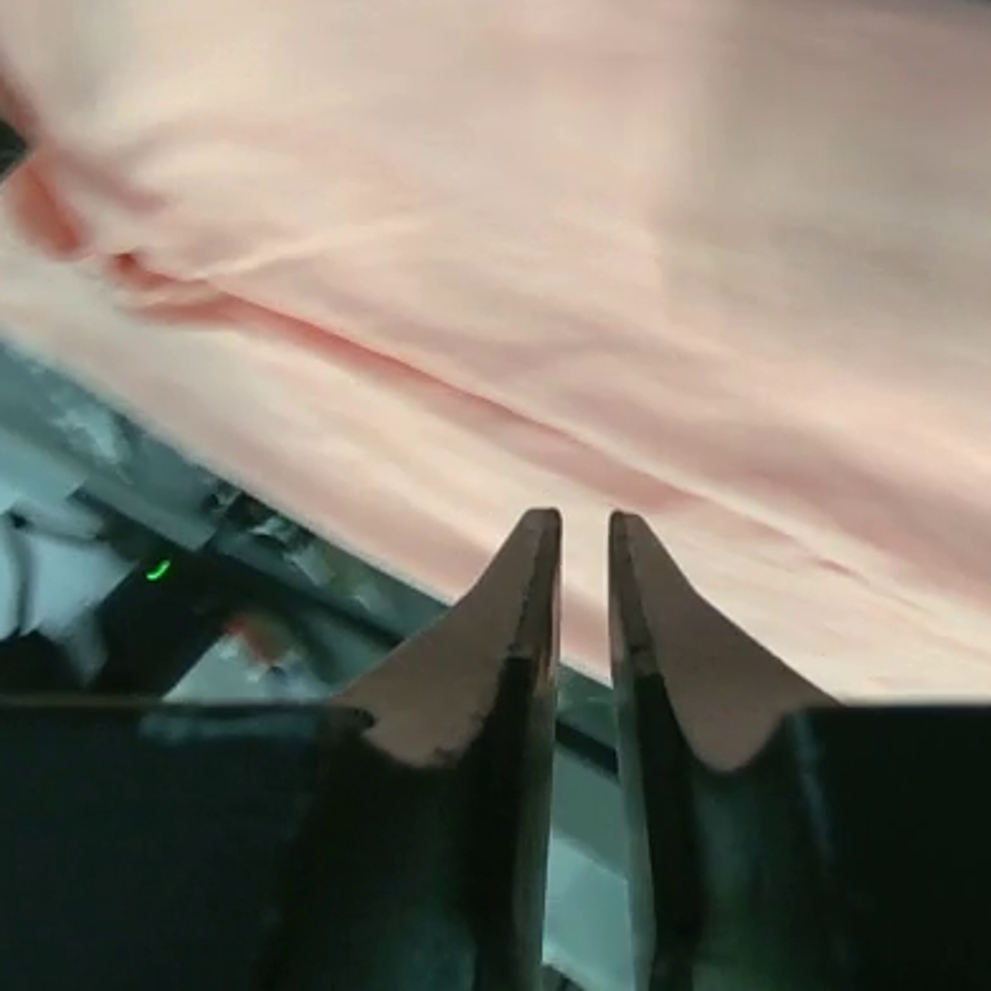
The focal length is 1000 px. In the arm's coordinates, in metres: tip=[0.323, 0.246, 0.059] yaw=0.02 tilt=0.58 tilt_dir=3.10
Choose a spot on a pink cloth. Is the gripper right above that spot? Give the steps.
Pink cloth: at (964, 318)
Going straight down, the gripper lands at: (732, 343)
Offset right in the picture ~ 0.035 m
Offset up in the picture ~ 0.021 m
Picture right, in the arm's axes = (cos(yaw), sin(yaw)) = (cos(0.02), sin(0.02)) = (1.000, 0.020)
Picture up, in the arm's axes = (-sin(yaw), cos(yaw)) = (-0.020, 1.000)
Move = offset right * picture right + offset up * picture up = 0.035 * (1.000, 0.020) + 0.021 * (-0.020, 1.000) = (0.035, 0.022) m
Goal = tip + move = (0.323, 0.246) + (0.035, 0.022) = (0.358, 0.268) m
Distance to move = sqrt(0.035**2 + 0.022**2) = 0.041 m
Lined up (within 0.02 m)? 0.041 >= 0.02, so no
